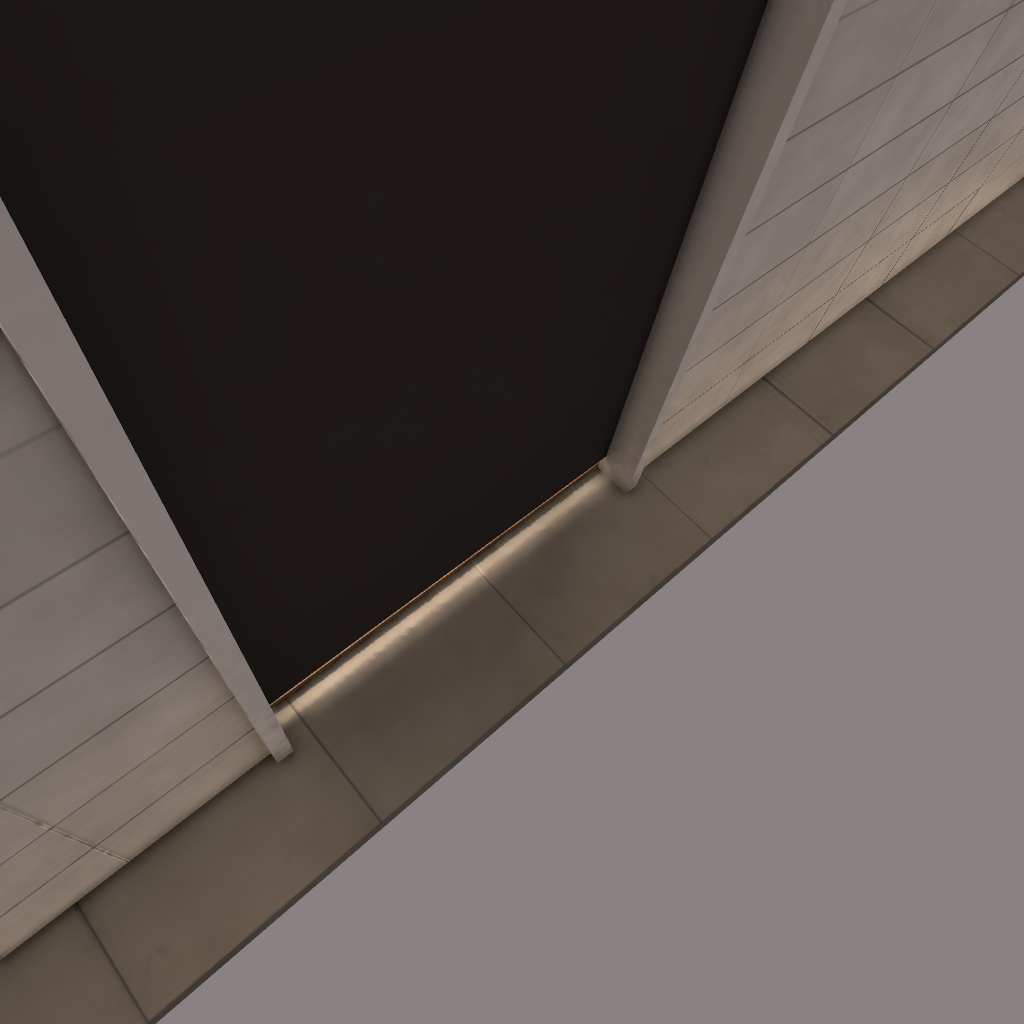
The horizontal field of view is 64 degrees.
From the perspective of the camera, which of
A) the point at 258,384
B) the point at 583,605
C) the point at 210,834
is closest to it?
the point at 258,384

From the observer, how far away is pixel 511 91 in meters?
0.696

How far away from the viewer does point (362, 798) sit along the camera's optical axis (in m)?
1.303

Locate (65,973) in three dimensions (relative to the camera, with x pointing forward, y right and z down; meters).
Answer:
(1.150, -0.623, 0.644)

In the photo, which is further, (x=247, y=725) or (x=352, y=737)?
(x=352, y=737)

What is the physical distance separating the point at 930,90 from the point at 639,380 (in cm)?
61.4

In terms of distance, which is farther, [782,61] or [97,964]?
[97,964]

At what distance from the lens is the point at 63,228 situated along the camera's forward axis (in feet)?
1.663

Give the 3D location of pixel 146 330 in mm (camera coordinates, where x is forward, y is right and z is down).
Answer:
(608, -270, -134)

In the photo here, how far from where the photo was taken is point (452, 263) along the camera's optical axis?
0.812 meters

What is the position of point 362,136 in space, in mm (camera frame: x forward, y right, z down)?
(619, -112, -282)

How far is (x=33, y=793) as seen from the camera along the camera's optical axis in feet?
2.880

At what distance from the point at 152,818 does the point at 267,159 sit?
0.965 m

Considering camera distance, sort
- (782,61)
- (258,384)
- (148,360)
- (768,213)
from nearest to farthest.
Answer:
(148,360) → (258,384) → (782,61) → (768,213)

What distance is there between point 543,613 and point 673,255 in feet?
2.165

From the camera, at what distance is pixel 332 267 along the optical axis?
2.288ft

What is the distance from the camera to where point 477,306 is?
900mm

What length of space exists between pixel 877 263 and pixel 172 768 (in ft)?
5.586

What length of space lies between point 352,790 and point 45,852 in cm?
43.9

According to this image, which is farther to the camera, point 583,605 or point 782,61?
point 583,605

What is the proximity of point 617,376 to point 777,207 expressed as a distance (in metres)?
0.344

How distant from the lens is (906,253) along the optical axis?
195.0cm

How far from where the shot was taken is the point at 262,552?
95.5 cm
